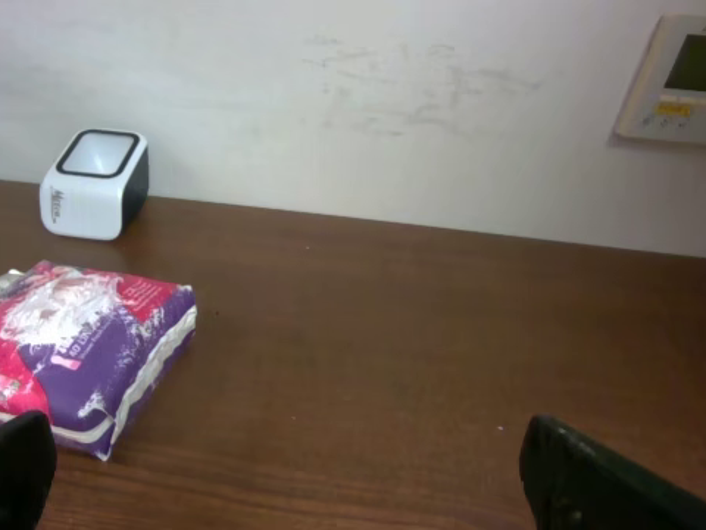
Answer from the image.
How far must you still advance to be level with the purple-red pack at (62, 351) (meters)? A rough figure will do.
0.16
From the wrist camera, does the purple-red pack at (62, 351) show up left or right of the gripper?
left
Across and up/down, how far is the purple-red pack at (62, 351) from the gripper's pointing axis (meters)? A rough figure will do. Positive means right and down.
-0.13, 0.09
